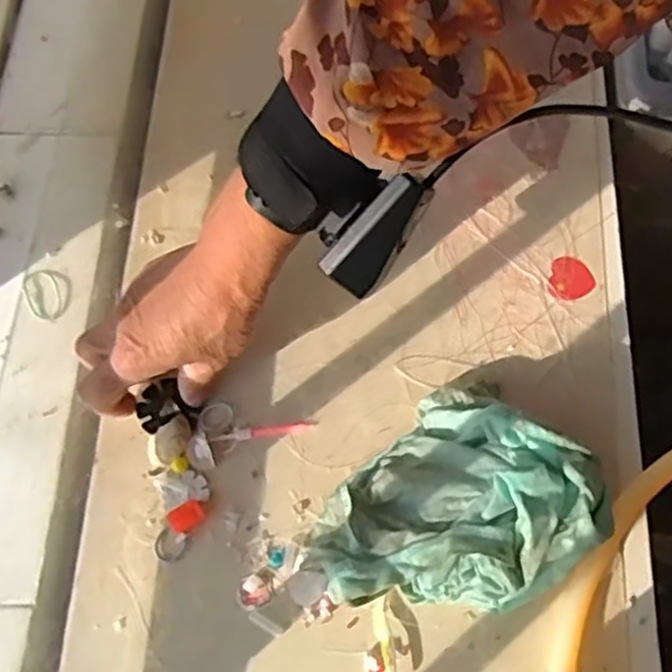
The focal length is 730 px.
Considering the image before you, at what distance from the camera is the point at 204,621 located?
1.472 ft

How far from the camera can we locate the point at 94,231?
0.548 m

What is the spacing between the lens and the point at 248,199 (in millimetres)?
372

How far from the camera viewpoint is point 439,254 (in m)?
0.516

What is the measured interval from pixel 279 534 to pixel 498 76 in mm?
299

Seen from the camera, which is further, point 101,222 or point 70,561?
point 101,222

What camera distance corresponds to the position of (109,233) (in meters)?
0.547

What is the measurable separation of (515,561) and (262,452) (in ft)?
0.578

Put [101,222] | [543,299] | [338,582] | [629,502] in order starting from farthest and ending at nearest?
1. [101,222]
2. [543,299]
3. [629,502]
4. [338,582]

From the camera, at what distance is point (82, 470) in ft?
1.605

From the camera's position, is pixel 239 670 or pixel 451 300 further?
pixel 451 300

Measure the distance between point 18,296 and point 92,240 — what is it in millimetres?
61

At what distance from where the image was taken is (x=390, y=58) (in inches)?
11.82

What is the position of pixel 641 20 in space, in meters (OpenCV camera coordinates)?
(0.119, -0.123, 0.270)

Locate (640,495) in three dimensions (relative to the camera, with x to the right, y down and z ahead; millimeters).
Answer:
(192, 100, 435)

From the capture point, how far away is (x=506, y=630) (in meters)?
0.427

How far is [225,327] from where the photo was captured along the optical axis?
42.0cm

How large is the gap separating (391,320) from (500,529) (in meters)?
0.171

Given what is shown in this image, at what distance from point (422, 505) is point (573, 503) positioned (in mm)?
86

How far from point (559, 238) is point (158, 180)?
29.7 centimetres

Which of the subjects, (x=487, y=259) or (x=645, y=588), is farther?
(x=487, y=259)

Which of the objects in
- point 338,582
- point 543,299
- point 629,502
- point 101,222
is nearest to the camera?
point 338,582

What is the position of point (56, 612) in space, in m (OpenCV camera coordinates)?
(-0.162, 0.164, 0.459)
